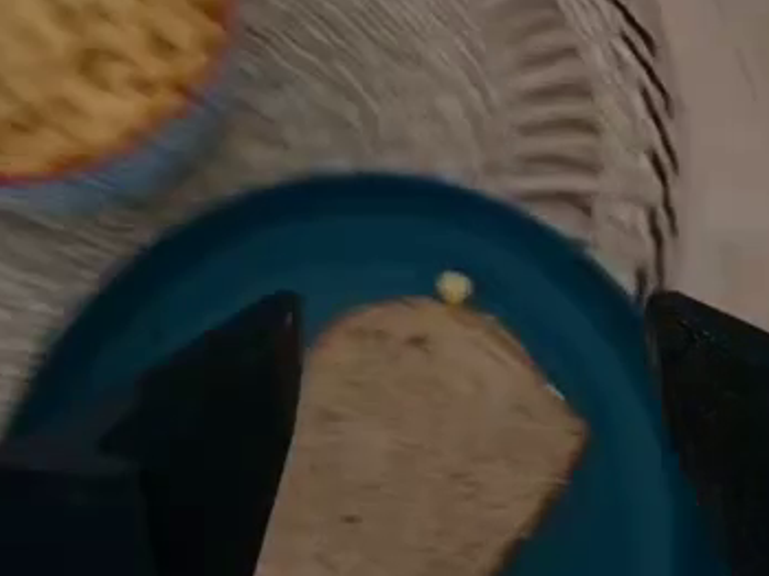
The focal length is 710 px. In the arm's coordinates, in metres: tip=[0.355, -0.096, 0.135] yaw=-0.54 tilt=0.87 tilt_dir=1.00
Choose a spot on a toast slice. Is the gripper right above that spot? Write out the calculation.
Toast slice: at (411, 445)
Going straight down, the gripper lands at: (441, 464)
Error right in the picture ≈ -0.009 m
Error up in the picture ≈ 0.005 m
Picture right, in the arm's axes = (cos(yaw), sin(yaw)) = (cos(-0.54), sin(-0.54)) = (0.858, -0.514)
Picture up, in the arm's axes = (-sin(yaw), cos(yaw)) = (0.514, 0.858)
Move = error right · picture right + error up · picture up = -0.009 · (0.858, -0.514) + 0.005 · (0.514, 0.858) = (-0.005, 0.009) m
New position = tip + move = (0.355, -0.096) + (-0.005, 0.009) = (0.350, -0.087) m
Length of the move = √((-0.005)² + 0.009²) = 0.010 m
Lined up (within 0.02 m)? 0.010 < 0.02, so yes
